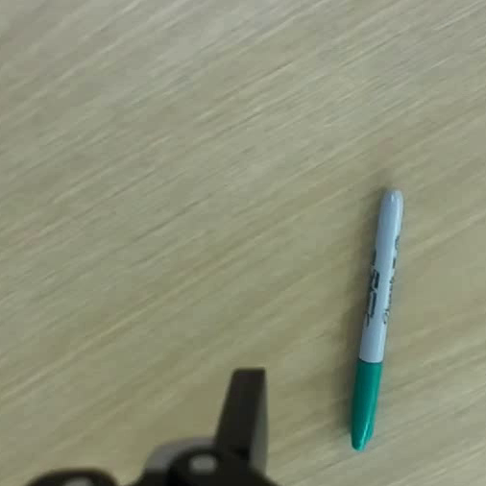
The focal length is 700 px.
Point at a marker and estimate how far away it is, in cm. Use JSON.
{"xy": [375, 320], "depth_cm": 33.4}
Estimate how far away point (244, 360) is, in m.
0.349
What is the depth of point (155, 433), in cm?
35.6
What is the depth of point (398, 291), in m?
0.348
